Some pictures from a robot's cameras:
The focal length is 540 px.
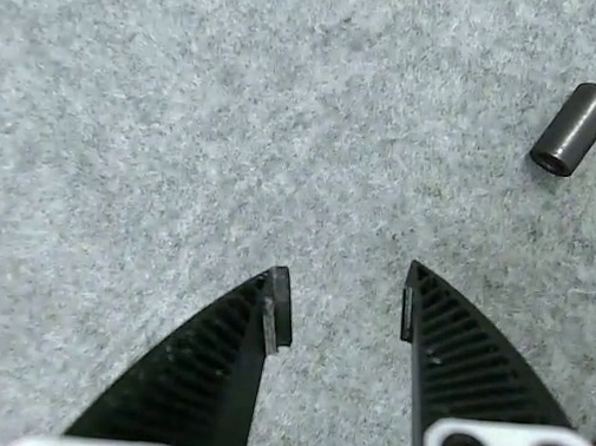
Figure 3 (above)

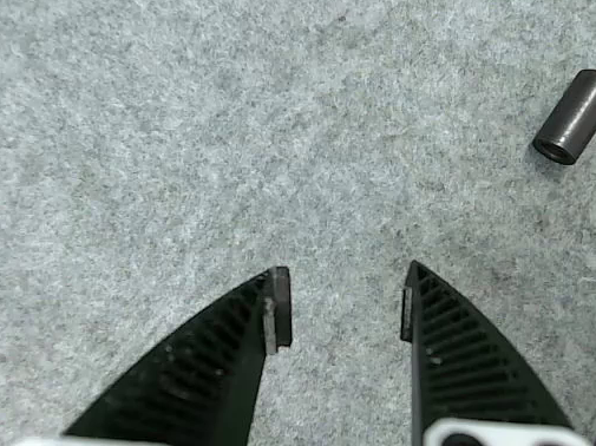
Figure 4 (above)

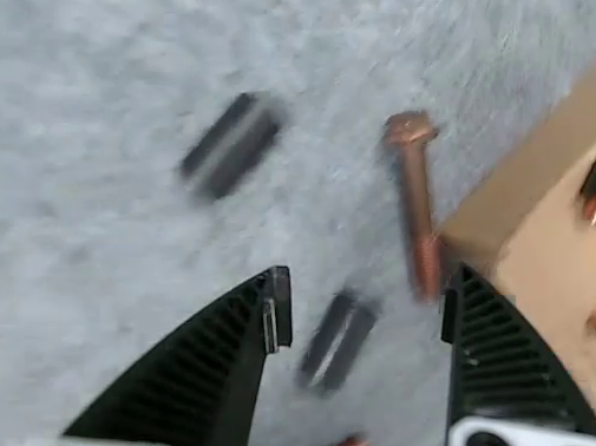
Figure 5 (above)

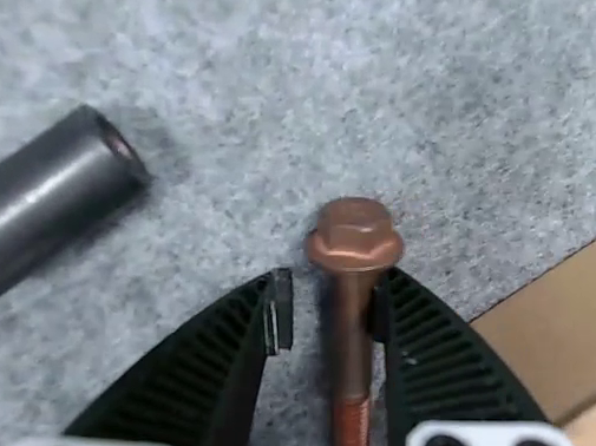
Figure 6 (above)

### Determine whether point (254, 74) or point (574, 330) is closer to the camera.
Point (254, 74).

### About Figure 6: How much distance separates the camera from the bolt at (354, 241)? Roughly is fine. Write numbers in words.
Ten centimetres.

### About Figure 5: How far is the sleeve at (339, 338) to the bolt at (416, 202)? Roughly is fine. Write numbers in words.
Six centimetres.

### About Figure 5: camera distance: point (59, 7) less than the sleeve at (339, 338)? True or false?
True.

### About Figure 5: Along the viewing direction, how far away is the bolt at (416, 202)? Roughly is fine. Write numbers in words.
Twenty centimetres.

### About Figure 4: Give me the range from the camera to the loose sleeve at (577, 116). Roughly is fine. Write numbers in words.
Eighteen centimetres.

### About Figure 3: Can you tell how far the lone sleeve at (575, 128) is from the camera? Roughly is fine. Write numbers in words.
Eighteen centimetres.

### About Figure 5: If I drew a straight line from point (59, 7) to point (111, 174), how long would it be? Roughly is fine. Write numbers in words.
Five centimetres.

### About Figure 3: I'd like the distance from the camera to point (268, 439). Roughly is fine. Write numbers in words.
Nineteen centimetres.

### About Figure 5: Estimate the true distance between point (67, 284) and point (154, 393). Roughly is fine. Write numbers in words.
Ten centimetres.

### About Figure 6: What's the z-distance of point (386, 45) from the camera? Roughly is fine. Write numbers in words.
Ten centimetres.

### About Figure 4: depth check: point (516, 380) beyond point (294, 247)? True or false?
False.

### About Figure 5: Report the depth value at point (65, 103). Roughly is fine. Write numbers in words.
Seventeen centimetres.

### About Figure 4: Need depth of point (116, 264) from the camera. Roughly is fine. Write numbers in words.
Eighteen centimetres.

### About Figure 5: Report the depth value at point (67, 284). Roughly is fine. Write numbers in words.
Eighteen centimetres.

